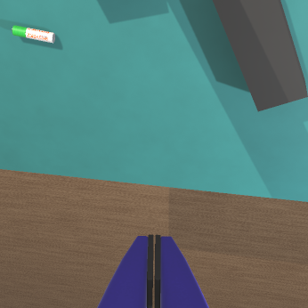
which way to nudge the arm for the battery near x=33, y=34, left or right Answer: left
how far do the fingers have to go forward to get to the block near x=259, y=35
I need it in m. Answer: about 0.244 meters
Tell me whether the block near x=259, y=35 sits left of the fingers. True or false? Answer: false
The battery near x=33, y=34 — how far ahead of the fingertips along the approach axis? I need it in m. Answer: about 0.305 meters
